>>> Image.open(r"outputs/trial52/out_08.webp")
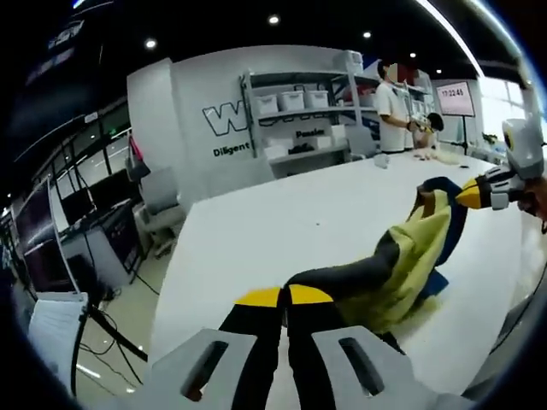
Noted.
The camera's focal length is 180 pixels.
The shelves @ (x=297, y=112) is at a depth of one hundred ninety-eight centimetres.
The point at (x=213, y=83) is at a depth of two hundred nine centimetres.
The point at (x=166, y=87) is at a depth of one hundred sixty-nine centimetres.
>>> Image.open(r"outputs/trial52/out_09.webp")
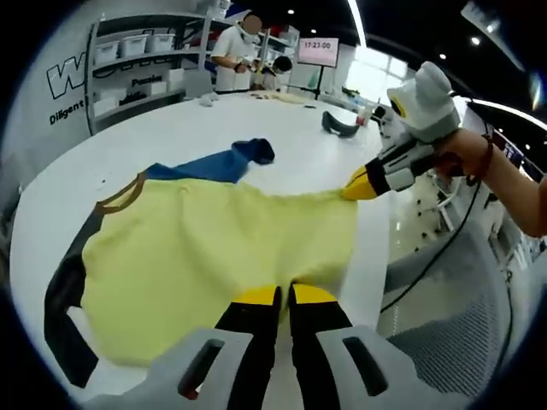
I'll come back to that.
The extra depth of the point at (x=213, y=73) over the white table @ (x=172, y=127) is one hundred eighty-eight centimetres.
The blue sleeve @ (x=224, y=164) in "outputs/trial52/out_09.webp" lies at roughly thirty-eight centimetres from the camera.
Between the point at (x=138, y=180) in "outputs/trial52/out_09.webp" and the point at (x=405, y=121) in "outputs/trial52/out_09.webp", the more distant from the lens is the point at (x=138, y=180) in "outputs/trial52/out_09.webp".
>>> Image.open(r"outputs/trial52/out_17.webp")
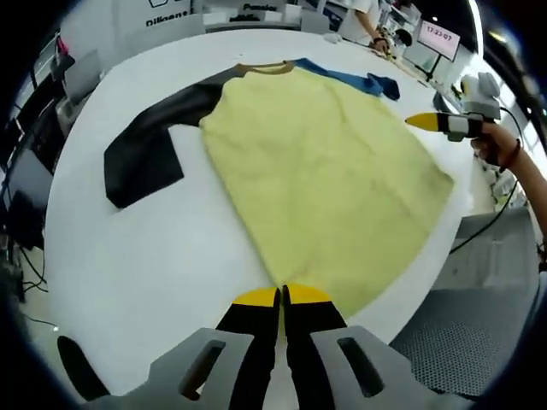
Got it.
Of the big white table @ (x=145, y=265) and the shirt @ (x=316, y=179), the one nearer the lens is the big white table.
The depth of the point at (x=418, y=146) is twenty-five centimetres.
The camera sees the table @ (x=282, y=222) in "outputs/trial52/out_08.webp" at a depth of sixty centimetres.
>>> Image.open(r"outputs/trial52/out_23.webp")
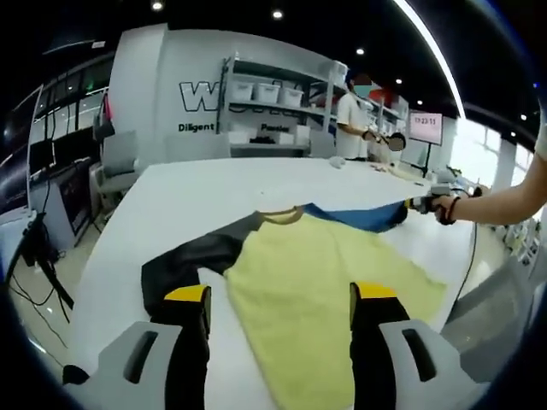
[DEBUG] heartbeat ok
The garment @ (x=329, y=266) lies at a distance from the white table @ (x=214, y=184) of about fifty centimetres.
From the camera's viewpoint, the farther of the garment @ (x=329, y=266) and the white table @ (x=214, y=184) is the white table.
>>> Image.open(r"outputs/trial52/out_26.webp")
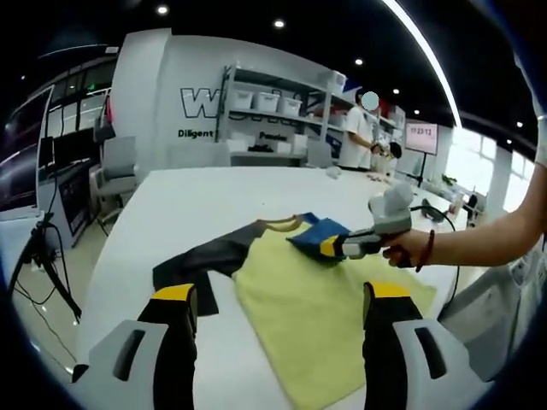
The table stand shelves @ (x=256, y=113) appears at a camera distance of two hundred two centimetres.
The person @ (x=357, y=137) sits one hundred fifty-four centimetres from the camera.
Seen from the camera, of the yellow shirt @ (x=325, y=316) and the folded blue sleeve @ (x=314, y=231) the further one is the folded blue sleeve.
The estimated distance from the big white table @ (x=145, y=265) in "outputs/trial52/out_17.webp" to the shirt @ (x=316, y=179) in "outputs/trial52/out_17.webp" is eighteen centimetres.
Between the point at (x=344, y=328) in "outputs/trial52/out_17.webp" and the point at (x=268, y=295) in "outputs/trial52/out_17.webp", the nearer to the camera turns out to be the point at (x=344, y=328) in "outputs/trial52/out_17.webp".
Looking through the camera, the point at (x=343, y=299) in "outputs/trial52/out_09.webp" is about twenty centimetres away.
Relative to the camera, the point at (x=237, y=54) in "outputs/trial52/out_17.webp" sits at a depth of thirty-four centimetres.
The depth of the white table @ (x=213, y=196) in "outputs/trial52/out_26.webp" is sixty-one centimetres.
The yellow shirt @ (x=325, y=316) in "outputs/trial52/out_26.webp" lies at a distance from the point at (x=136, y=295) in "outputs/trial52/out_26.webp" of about thirty centimetres.
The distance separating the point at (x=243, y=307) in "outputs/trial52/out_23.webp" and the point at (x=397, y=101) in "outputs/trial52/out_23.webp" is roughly five hundred eighty-five centimetres.
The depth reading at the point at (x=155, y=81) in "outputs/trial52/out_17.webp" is twenty-six centimetres.
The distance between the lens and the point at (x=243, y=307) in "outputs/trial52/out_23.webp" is twenty-one centimetres.
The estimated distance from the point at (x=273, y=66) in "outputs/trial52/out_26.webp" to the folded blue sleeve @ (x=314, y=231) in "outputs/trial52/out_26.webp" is three hundred six centimetres.
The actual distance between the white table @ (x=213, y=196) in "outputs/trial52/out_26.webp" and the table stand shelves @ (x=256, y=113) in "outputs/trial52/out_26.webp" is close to one hundred seventy-nine centimetres.
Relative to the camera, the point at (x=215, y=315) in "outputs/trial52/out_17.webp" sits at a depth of eleven centimetres.
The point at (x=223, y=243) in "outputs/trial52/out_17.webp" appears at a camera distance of fourteen centimetres.
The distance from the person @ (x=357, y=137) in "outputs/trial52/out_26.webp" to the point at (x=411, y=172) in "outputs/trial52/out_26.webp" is ninety-seven centimetres.
